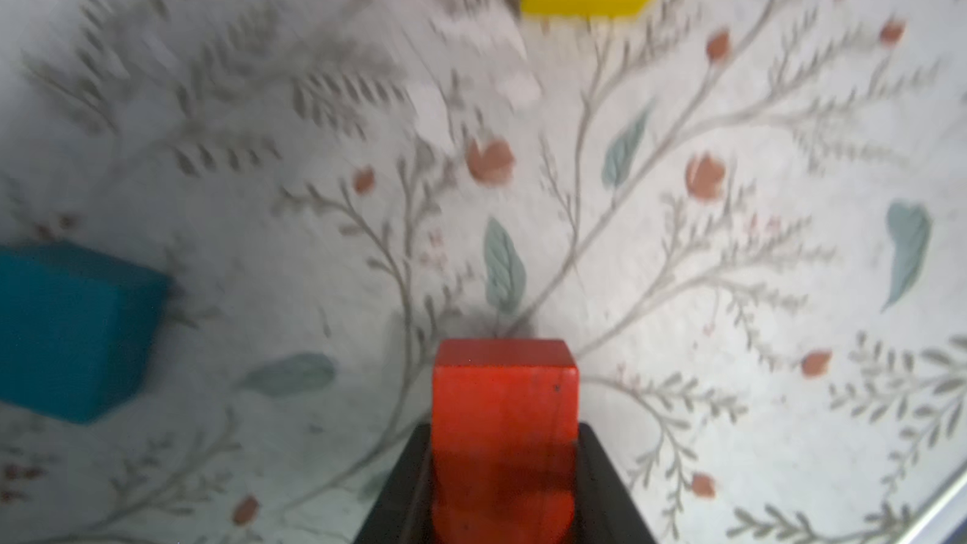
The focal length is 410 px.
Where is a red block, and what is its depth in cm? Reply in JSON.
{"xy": [505, 384], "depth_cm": 7.7}
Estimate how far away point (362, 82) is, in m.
0.102
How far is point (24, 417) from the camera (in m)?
0.102
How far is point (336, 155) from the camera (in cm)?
10.3
